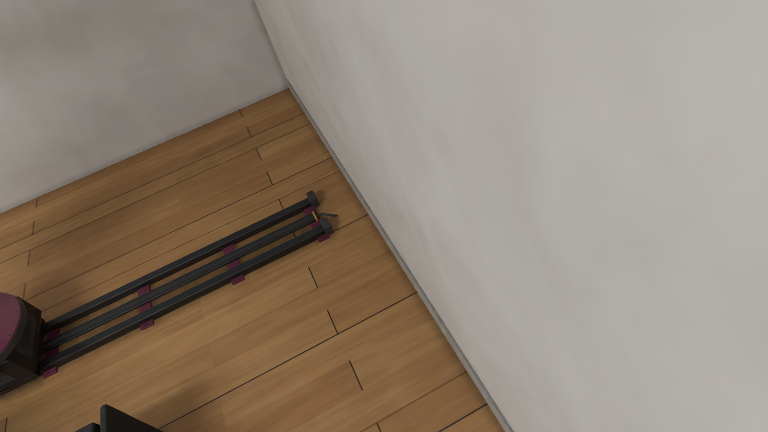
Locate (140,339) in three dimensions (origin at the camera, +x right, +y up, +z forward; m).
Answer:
(-1.097, -0.556, 2.006)

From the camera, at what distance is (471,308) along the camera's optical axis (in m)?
1.165

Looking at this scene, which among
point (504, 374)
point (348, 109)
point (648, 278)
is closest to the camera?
point (648, 278)

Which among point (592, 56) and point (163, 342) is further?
point (163, 342)

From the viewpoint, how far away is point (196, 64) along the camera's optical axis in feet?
9.102

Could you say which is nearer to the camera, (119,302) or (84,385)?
(84,385)

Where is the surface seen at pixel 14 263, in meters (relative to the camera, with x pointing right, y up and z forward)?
(-2.081, -0.268, 2.509)

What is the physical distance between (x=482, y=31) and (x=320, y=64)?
1.173 metres

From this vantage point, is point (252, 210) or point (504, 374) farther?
point (252, 210)

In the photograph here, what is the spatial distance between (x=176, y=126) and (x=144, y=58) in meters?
0.479

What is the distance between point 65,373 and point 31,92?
5.219 ft

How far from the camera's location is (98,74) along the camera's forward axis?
8.467 feet

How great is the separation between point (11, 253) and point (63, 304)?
2.217 ft

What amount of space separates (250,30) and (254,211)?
3.954 feet

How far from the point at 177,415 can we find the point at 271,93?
2.132 m

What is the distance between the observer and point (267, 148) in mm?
2733

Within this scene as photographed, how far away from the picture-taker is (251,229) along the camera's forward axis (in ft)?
7.406

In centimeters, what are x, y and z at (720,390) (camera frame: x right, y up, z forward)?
(31.1, -16.1, 41.1)

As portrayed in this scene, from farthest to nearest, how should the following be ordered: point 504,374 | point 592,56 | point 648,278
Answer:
1. point 504,374
2. point 648,278
3. point 592,56

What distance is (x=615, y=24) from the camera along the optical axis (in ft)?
1.090

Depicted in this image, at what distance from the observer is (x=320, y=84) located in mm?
1792

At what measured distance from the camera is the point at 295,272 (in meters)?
2.077

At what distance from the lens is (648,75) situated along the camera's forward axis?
0.326 metres
